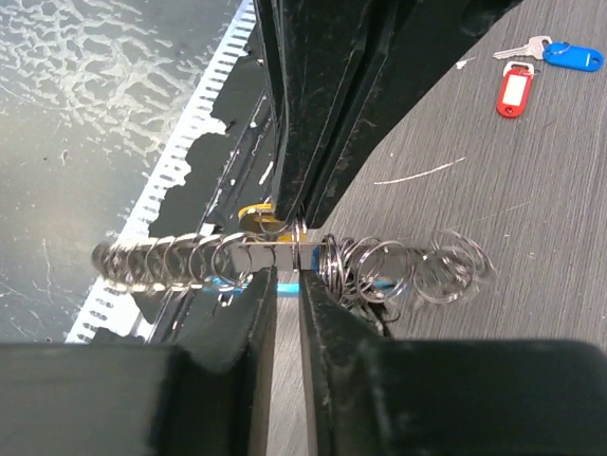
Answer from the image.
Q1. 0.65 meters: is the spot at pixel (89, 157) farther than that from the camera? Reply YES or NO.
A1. NO.

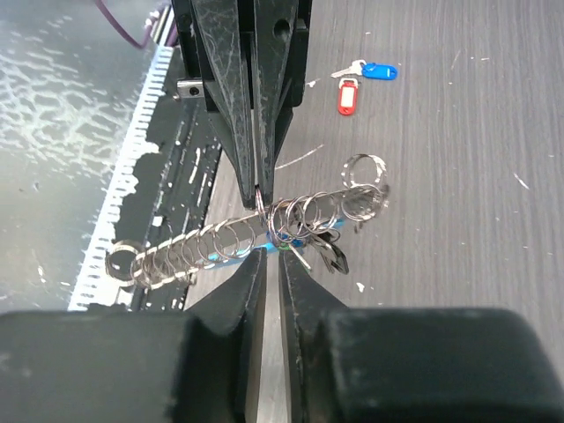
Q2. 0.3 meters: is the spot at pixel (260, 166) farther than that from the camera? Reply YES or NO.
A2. NO.

